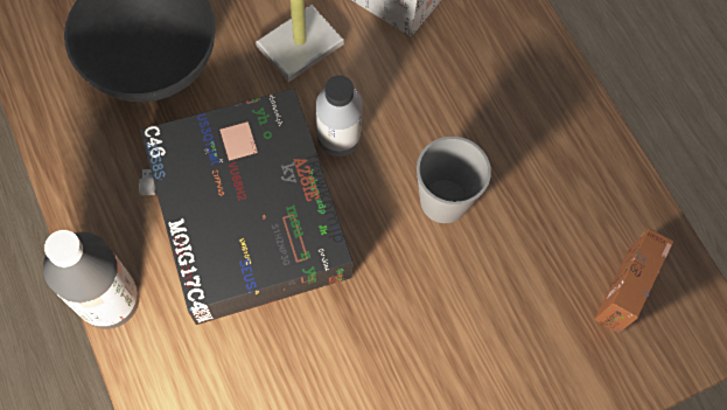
Looking at this photo, what's the depth of point (x=161, y=178)?
0.940 meters

At what distance from the camera does the bowl at (x=140, y=34) appear?
1.065 meters

If I'm looking through this camera, how far away is point (x=467, y=120)?
1.040 meters

From the camera's point of view, is point (x=714, y=237) or the cup at (x=451, y=178) farther away?
Point (x=714, y=237)

what's the real distance the cup at (x=451, y=178) to the bottle at (x=338, y=117)
0.153 meters

